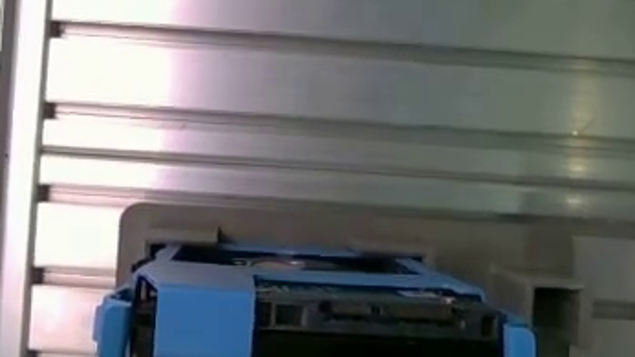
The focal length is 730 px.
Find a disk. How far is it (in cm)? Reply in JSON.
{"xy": [312, 313], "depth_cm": 19.5}
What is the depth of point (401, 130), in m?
0.350
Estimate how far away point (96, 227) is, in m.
0.346
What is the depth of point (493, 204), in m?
0.350
